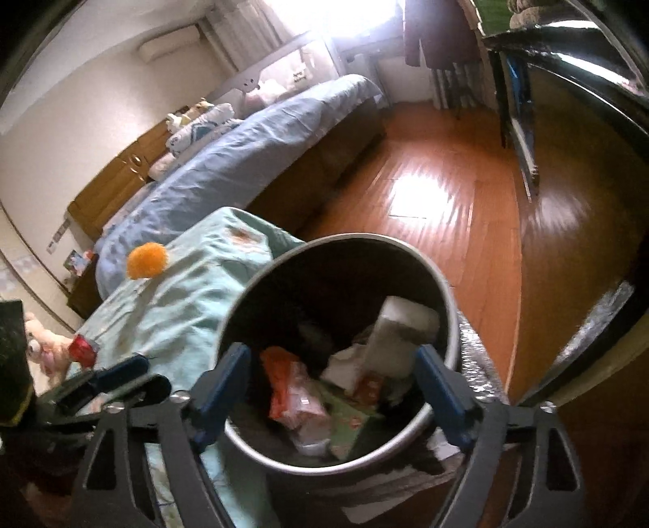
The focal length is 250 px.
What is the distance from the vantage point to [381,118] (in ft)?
4.75

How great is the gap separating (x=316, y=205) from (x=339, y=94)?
0.64 metres

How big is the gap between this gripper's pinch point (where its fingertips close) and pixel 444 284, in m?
0.09

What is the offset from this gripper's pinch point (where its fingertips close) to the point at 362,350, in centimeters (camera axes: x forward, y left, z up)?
(11.1, -3.2, -3.4)

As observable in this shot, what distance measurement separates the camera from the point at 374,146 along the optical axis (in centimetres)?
148.6

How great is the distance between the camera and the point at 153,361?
7.99 inches

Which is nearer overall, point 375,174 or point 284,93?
point 375,174

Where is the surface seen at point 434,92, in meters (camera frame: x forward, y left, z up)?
(1.540, -0.885, 1.575)

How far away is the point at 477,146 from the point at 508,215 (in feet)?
2.14

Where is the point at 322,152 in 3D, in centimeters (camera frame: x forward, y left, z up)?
(105.9, 3.3, 58.9)

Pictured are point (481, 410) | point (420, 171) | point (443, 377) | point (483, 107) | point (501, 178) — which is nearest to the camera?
point (481, 410)

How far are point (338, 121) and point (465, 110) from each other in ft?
4.16

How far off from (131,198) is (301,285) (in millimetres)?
2418

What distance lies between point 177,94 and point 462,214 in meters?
3.18

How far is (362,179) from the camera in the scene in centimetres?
125.2

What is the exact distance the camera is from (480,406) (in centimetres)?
6.4

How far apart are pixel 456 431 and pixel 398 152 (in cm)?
153.4

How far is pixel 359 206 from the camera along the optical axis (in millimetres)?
1103

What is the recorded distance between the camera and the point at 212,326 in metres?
0.22

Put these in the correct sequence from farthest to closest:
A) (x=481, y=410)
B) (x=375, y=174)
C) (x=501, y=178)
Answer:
(x=375, y=174), (x=501, y=178), (x=481, y=410)

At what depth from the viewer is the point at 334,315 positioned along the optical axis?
0.27 m

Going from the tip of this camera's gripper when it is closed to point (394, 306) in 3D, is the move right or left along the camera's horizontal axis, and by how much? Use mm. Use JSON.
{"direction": "right", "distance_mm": 49}

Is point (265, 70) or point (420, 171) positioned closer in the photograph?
point (420, 171)

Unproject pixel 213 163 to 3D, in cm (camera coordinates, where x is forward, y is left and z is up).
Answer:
(68.6, 37.3, 37.1)

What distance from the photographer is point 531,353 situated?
0.27 metres

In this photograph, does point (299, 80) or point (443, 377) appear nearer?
point (443, 377)

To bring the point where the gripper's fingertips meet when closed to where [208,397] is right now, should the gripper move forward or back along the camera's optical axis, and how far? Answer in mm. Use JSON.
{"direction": "back", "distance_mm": 60}
